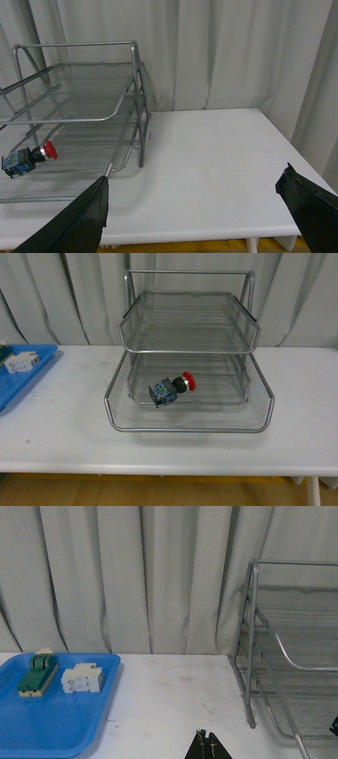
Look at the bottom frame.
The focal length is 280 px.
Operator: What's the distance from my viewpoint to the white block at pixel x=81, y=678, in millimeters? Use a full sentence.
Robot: From the viewpoint of this photo, the white block at pixel x=81, y=678 is 557 mm away.
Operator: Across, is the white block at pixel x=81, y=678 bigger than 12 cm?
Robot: No
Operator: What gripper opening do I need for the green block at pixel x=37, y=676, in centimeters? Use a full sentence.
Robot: For the green block at pixel x=37, y=676, the width is 5.3 cm.
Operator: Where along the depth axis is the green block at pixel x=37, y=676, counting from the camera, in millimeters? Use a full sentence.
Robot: The estimated depth of the green block at pixel x=37, y=676 from the camera is 576 mm.
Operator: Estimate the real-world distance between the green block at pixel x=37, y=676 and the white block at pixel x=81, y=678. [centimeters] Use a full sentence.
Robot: A string stretched from the green block at pixel x=37, y=676 to the white block at pixel x=81, y=678 would measure 10.1 cm.
